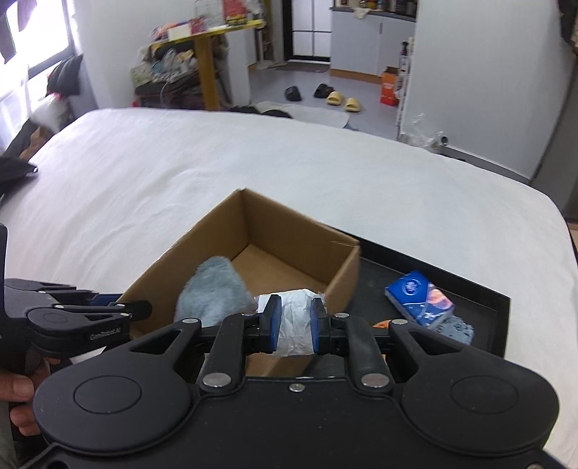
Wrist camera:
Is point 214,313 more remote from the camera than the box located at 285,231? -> No.
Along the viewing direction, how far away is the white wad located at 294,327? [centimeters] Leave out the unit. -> 11
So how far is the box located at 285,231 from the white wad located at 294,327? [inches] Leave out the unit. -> 8
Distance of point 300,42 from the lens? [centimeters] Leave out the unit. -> 264
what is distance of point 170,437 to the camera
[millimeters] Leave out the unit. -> 36
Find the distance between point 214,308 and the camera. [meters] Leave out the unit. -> 0.23
